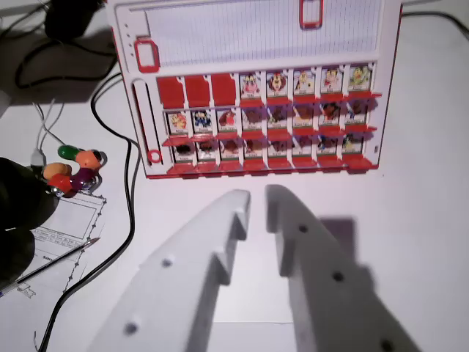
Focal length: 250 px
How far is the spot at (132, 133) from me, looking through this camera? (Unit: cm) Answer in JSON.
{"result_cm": 39}
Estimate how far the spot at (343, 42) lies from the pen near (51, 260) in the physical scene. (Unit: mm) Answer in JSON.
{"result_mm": 435}
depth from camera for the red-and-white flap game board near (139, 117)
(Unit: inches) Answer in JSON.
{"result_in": 12}
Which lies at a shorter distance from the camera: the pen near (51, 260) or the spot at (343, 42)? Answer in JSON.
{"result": "spot at (343, 42)"}
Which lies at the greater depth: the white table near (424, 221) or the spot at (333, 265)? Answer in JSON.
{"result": "white table near (424, 221)"}
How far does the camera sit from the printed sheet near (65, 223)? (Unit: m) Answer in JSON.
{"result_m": 0.34}
